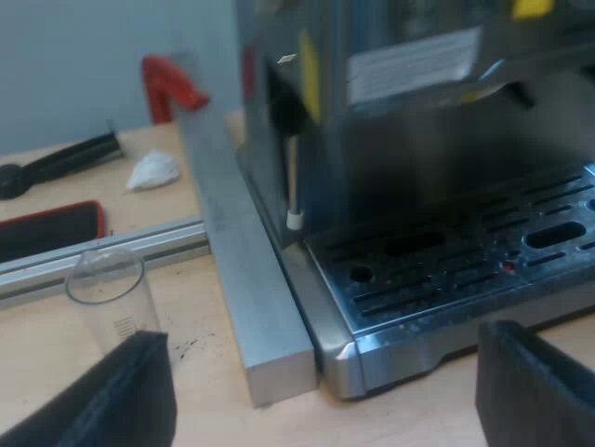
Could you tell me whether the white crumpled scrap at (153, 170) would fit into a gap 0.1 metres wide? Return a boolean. True
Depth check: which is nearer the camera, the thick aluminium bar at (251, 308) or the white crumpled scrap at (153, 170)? the thick aluminium bar
